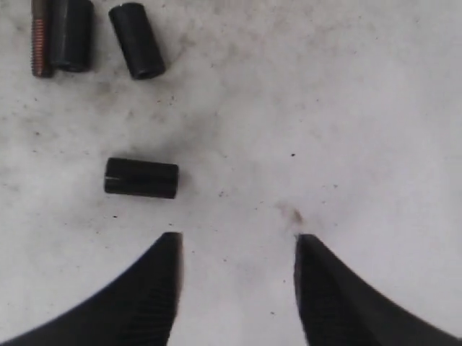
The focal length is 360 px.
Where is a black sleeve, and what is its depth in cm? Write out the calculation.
Position in the image: (141, 178)
Endpoints: (104, 174), (178, 181)
Size in the image = sqrt((178 - 104)^2 + (181 - 174)^2) = 74 px
Actual size ≈ 3.4 cm
Distance from the camera = focal length * actual size / size in the image = 360 * 3.4 / 74 = 16.5 cm
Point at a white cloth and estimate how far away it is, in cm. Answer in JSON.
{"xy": [346, 108], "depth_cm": 22.4}
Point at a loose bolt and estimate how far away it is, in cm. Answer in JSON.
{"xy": [40, 43], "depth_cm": 16.4}
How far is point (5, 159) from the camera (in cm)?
16.7
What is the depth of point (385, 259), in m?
0.229
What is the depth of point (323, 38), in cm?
22.0
